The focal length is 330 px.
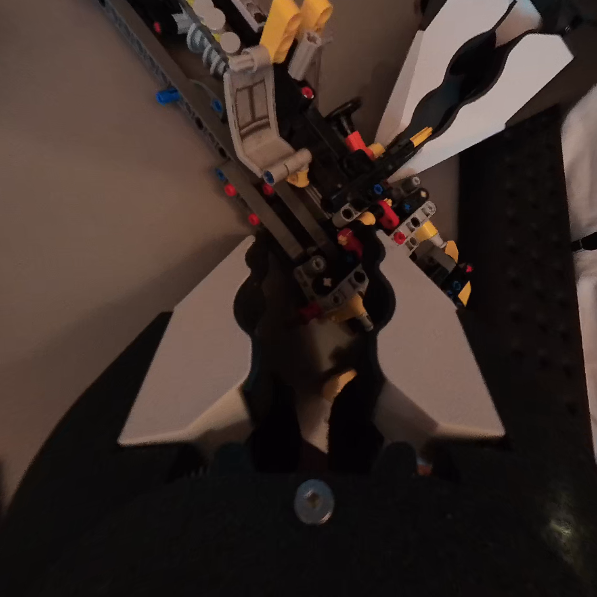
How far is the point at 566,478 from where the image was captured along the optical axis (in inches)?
2.21

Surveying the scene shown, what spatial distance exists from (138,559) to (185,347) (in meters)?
0.044

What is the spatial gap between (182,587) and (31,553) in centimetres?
2.5

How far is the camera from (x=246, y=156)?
132 mm

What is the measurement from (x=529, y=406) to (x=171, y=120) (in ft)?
0.548

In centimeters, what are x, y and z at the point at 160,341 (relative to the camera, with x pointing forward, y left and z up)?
(8.7, 3.5, -1.0)

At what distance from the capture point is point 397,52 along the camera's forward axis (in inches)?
8.49

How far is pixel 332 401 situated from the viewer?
0.495ft

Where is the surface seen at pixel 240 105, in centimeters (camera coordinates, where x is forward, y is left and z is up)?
(12.2, 2.2, 7.5)

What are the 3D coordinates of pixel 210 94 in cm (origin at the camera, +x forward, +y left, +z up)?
(13.9, 3.8, 9.0)

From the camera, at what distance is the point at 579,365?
194 millimetres

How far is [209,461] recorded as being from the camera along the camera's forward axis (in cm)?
7.0

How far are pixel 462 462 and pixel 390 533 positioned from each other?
0.020 metres

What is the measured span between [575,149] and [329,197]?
257 millimetres

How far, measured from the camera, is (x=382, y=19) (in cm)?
21.5

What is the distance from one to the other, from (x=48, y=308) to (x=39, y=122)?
2.82 inches

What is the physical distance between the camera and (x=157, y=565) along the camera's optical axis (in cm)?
4.7

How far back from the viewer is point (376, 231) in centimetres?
12.2
